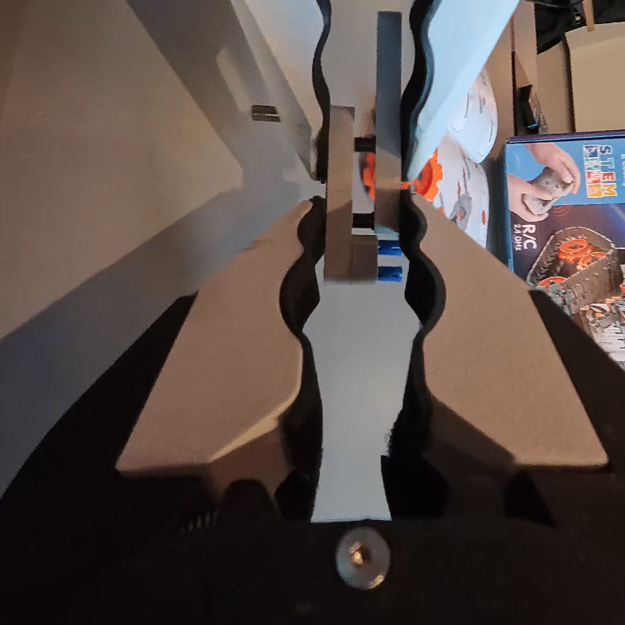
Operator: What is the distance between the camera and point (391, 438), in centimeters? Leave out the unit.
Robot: 24.5
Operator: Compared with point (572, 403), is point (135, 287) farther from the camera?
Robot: yes
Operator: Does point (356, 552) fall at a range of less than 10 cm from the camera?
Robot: yes
